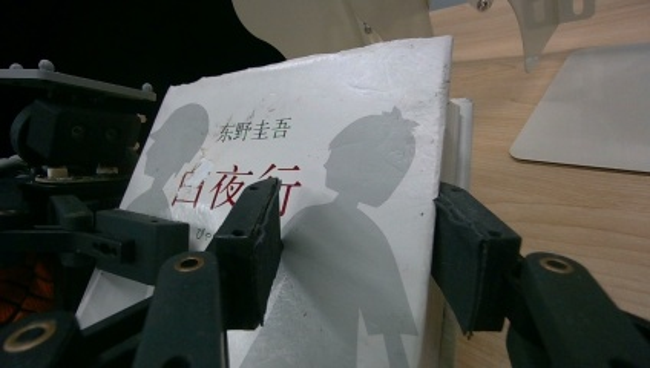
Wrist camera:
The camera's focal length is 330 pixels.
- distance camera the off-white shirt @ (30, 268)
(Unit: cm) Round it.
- The camera can't see the off-white shirt from here.
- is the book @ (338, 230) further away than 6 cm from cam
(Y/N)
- Y
